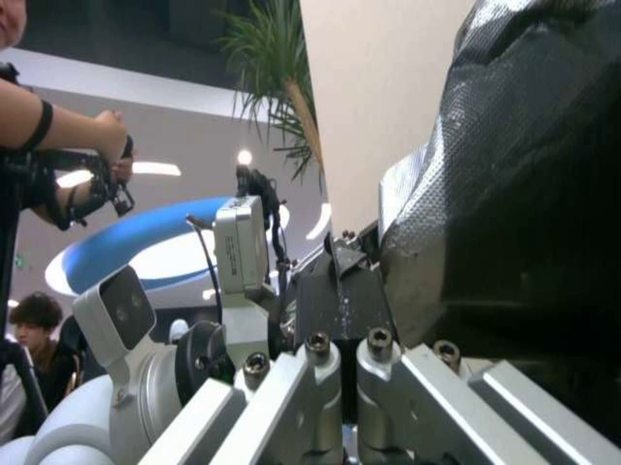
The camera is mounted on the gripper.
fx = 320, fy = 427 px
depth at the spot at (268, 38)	1.4 m
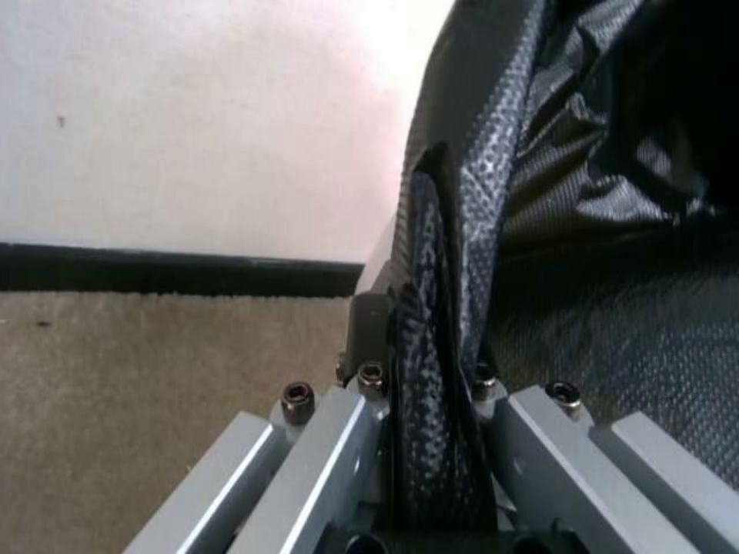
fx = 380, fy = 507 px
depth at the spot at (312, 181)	0.4 m
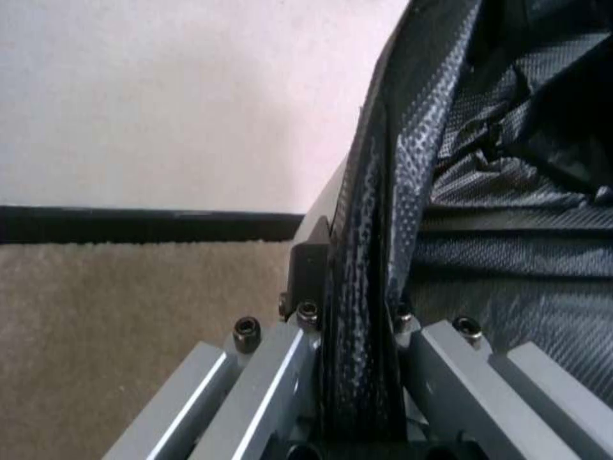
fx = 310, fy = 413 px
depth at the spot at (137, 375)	0.4 m
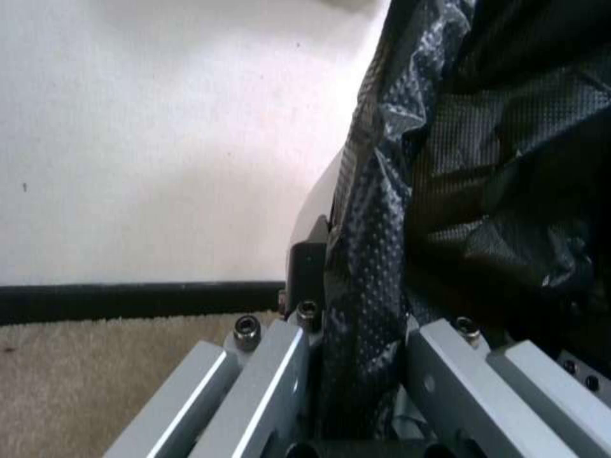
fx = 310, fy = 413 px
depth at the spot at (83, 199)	0.4 m
